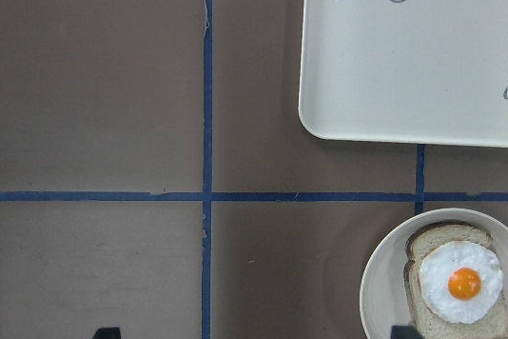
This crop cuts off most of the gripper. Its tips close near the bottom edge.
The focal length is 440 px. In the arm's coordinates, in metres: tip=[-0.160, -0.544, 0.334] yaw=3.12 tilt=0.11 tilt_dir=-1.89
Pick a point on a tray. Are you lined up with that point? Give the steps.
Tray: at (410, 39)
Going straight down, the gripper lands at: (222, 227)
Gap right in the image ≈ 0.212 m
Gap up in the image ≈ 0.204 m
Image right, in the arm's axes = (cos(yaw), sin(yaw)) = (cos(3.12), sin(3.12)) = (-1.000, 0.022)
Image up, in the arm's axes = (-sin(yaw), cos(yaw)) = (-0.022, -1.000)
Move = gap right × image right + gap up × image up = 0.212 × (-1.000, 0.022) + 0.204 × (-0.022, -1.000) = (-0.216, -0.199) m
Goal = tip + move = (-0.160, -0.544) + (-0.216, -0.199) = (-0.376, -0.743) m
Length of the move = √((-0.216)² + (-0.199)²) = 0.294 m
Lined up (within 0.02 m)? 0.294 ≥ 0.02, so no
